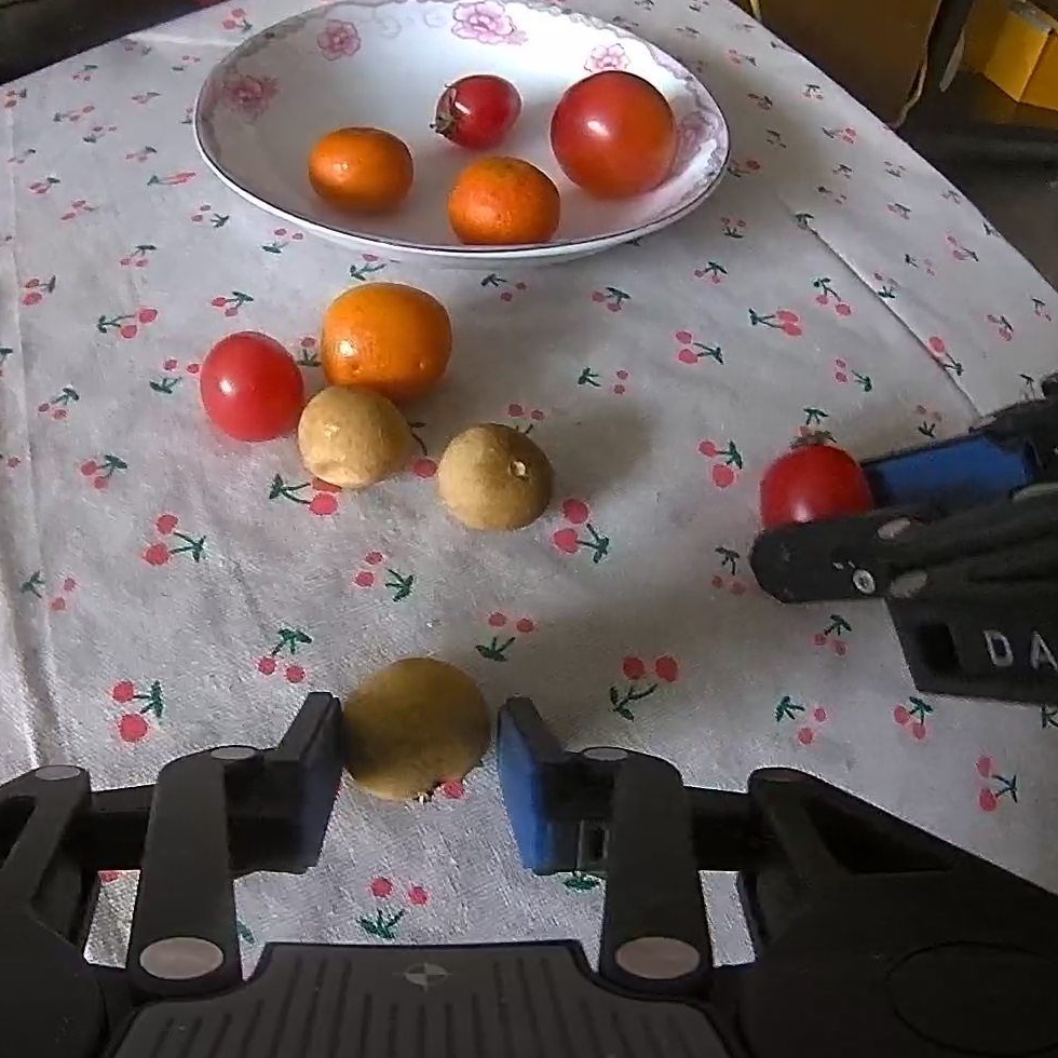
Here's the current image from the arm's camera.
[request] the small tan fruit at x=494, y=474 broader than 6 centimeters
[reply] No
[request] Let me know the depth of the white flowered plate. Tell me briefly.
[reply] I'd say 29.3 centimeters.
